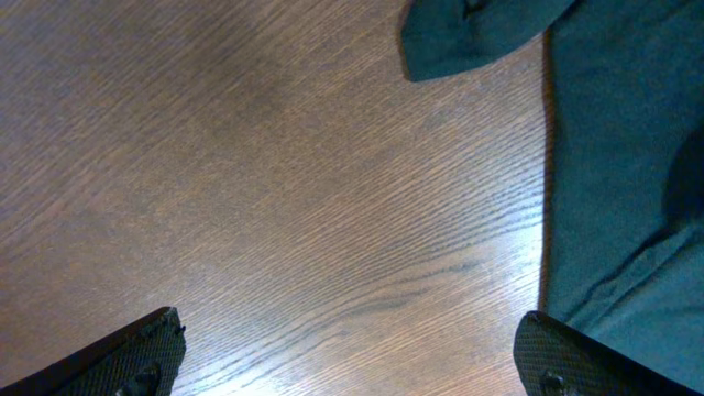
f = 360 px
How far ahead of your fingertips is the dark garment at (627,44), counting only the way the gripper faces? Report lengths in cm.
12.5 cm
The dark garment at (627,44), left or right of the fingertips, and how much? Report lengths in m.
0.141 m to the right
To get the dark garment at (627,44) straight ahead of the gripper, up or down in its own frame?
up
